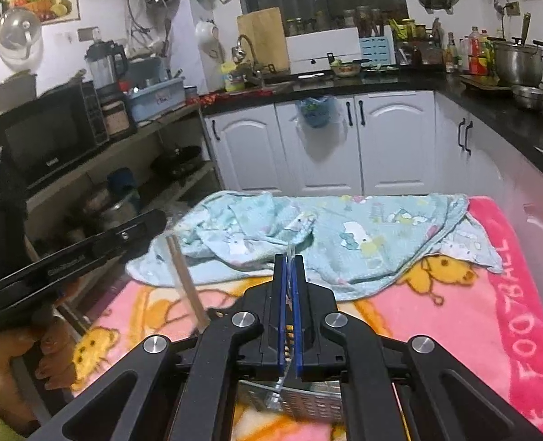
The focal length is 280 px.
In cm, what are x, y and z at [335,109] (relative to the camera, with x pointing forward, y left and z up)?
(128.0, -31.3, 54.5)

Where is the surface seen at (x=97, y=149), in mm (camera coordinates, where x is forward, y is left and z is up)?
(875, 654, 245)

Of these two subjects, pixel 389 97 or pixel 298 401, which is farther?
pixel 389 97

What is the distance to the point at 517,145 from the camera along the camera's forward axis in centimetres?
42.3

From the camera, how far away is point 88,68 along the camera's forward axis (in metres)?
0.871

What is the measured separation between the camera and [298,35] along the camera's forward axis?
5.186ft

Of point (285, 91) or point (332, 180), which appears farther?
point (332, 180)

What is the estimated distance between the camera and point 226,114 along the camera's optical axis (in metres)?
1.462

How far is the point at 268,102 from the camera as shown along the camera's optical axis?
1.358 meters

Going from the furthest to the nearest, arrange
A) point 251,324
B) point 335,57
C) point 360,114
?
point 335,57 → point 360,114 → point 251,324

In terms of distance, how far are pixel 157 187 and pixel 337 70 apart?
1246 mm

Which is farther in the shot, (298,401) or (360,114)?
(360,114)

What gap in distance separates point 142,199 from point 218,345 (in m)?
1.406

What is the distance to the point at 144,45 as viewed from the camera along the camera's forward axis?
1284 mm

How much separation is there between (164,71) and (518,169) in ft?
5.535

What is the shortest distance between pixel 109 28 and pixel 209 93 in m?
0.814

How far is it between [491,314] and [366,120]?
3.807 ft

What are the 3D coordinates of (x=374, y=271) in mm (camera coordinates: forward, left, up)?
(436, -168, -87)

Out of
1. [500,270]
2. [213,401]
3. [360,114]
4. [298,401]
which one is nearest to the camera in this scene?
[213,401]

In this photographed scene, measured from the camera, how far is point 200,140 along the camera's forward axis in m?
1.577

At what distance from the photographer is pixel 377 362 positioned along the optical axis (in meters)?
0.063

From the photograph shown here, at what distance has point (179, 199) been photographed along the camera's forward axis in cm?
140.1

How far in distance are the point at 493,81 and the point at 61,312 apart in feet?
5.879
